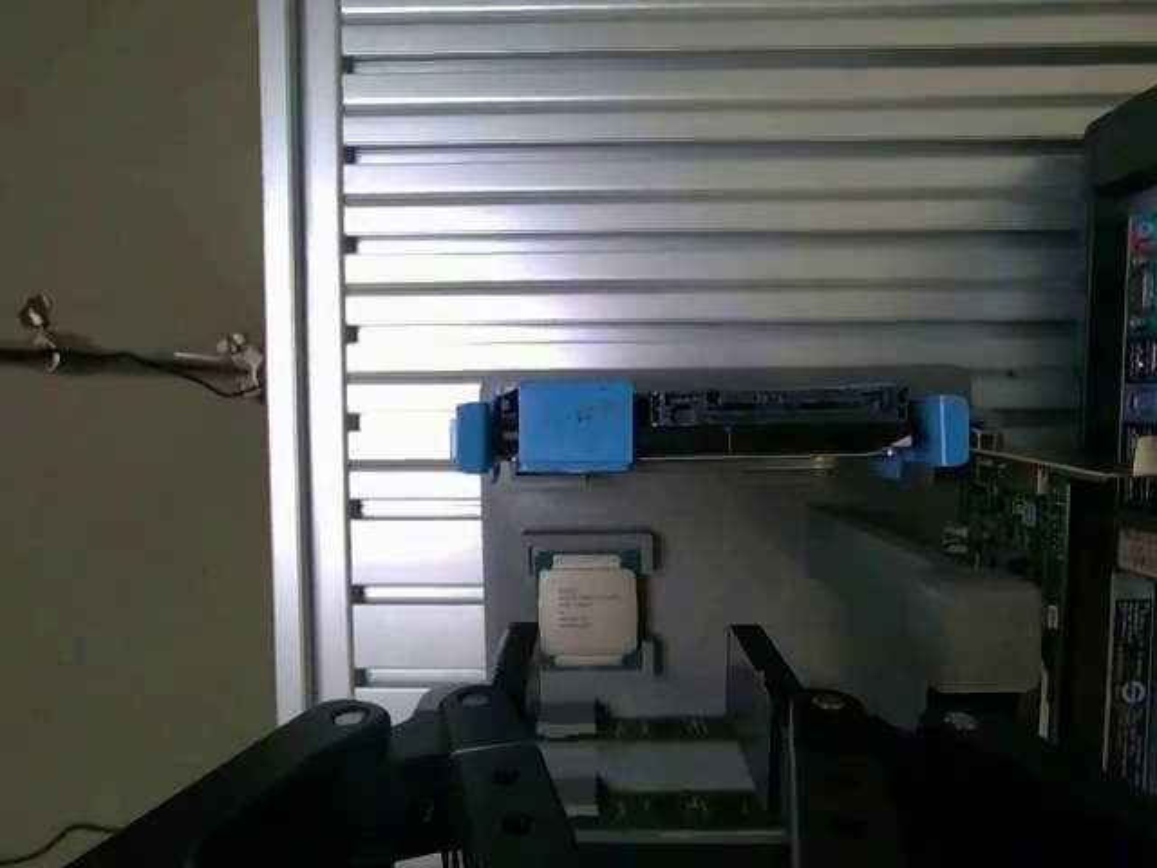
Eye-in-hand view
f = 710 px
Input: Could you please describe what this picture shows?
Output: A black gripper reaches over a grey holder with computer parts on it, set on a ridged silver metal surface.
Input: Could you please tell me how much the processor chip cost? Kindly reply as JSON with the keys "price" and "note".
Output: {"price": null, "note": "The price can't be told from the photo."}
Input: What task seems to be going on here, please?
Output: A gripper seems to be handling or sorting computer parts.
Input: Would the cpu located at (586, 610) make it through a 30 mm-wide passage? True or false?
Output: False
